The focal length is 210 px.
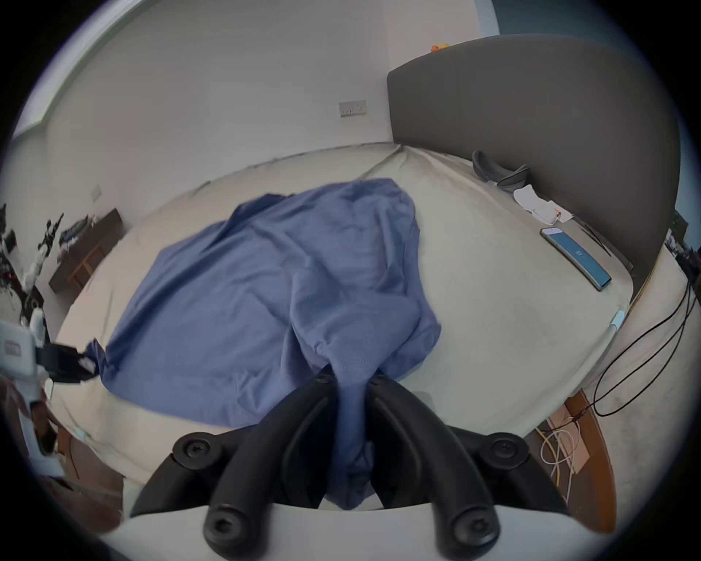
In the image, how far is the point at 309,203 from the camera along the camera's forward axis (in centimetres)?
38.7

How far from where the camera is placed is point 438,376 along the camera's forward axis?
0.15m

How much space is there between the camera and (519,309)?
17.6cm

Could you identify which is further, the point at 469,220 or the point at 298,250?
the point at 469,220

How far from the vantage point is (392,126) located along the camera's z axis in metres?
1.13

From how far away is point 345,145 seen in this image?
1.19m

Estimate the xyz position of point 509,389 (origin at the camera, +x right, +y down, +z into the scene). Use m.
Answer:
(0.132, 0.090, 0.124)

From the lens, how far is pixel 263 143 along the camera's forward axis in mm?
1071

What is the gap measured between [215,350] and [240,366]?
43mm

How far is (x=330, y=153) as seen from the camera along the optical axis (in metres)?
0.99

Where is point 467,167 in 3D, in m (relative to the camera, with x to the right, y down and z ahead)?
(0.408, -0.394, 0.578)

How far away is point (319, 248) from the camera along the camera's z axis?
280 millimetres

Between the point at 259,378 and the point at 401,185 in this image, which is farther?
the point at 401,185

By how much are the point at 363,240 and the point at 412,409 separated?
240 millimetres

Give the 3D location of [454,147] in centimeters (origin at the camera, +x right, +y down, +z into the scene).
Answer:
(42.5, -54.4, 66.7)

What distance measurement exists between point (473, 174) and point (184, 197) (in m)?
1.51

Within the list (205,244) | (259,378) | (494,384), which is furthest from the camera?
(205,244)

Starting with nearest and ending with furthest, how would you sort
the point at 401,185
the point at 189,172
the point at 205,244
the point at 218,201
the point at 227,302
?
1. the point at 227,302
2. the point at 205,244
3. the point at 401,185
4. the point at 218,201
5. the point at 189,172

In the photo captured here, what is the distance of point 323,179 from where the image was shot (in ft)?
1.89

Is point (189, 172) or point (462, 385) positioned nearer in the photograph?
point (462, 385)

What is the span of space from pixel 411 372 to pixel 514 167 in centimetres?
65.5

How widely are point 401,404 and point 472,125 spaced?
84.6cm

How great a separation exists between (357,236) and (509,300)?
213 mm
